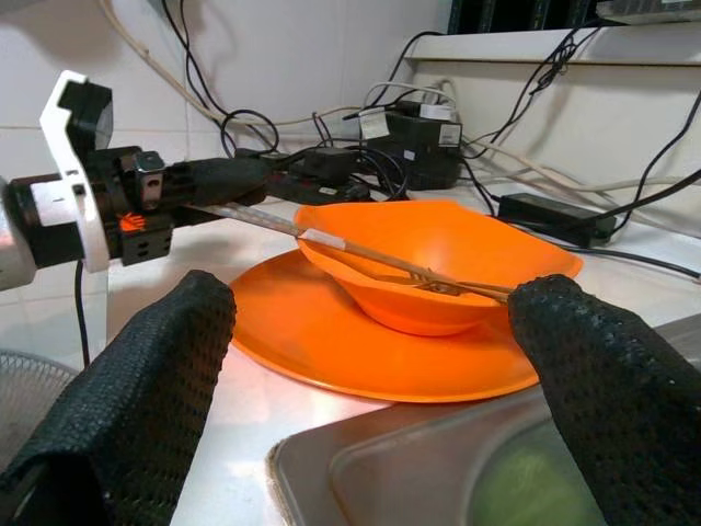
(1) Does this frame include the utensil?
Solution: yes
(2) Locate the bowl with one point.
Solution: <438, 263>
